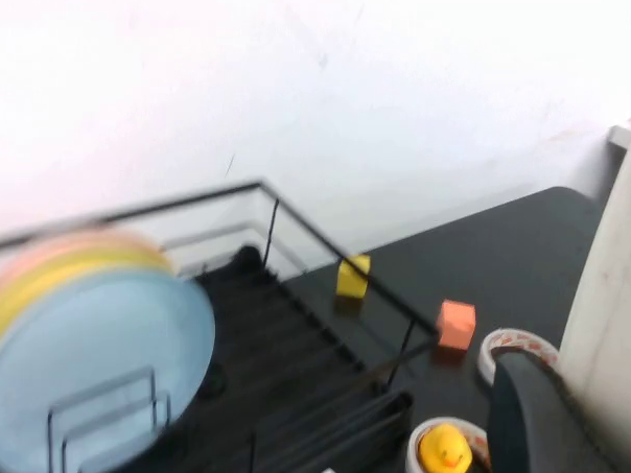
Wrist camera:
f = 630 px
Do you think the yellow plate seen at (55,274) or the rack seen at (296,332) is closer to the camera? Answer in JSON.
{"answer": "yellow plate"}
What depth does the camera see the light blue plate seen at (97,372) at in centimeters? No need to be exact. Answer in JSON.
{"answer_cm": 50}
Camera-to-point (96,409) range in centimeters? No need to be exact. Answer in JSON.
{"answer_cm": 51}
